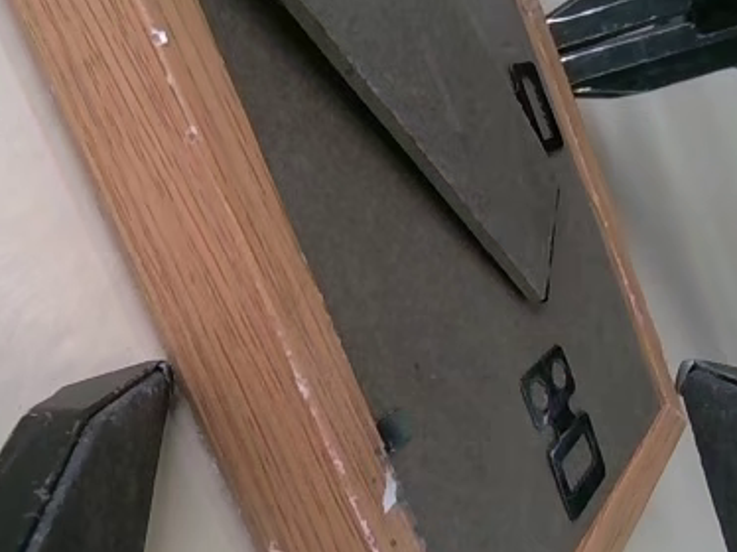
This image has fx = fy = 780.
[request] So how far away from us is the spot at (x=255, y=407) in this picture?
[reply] Approx. 9.5 centimeters
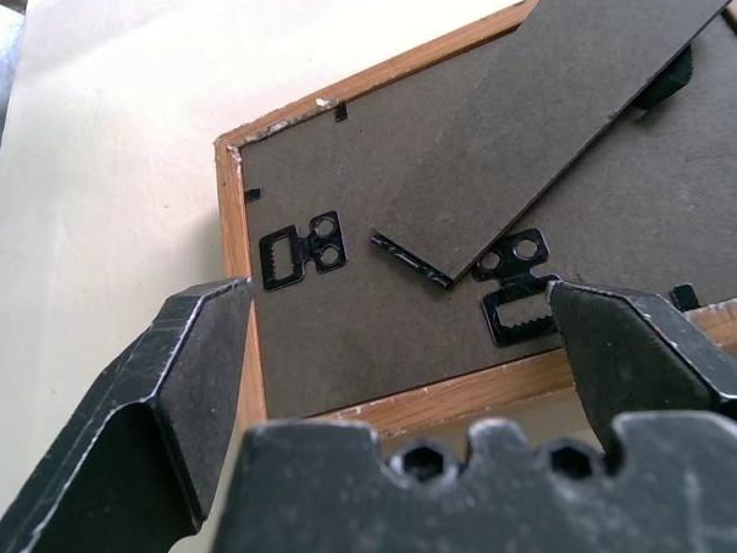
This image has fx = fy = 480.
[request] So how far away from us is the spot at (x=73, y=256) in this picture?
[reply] Approx. 22.3 centimeters
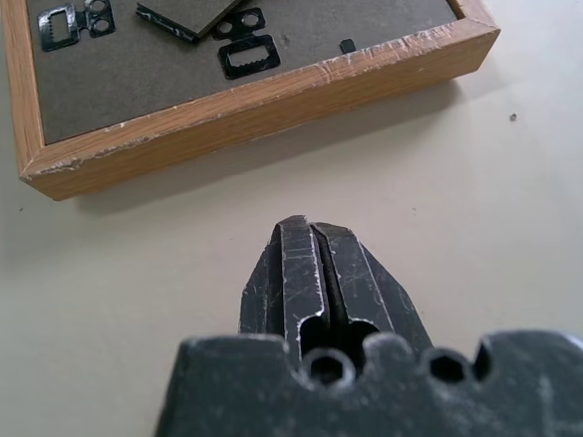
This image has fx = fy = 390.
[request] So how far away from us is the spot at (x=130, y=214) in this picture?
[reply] Approx. 14.0 centimeters
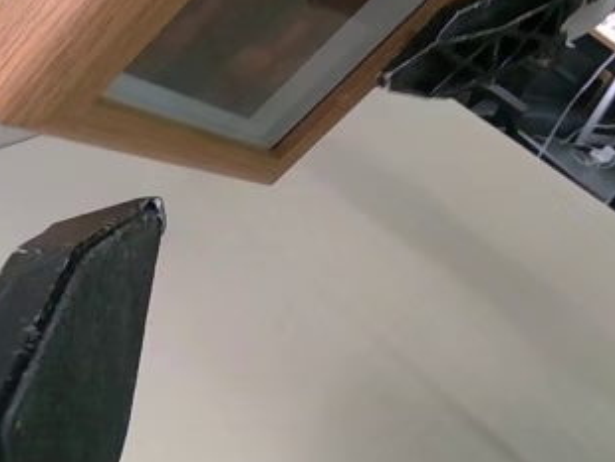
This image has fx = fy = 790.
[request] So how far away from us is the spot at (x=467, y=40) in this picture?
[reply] Approx. 24.4 centimeters
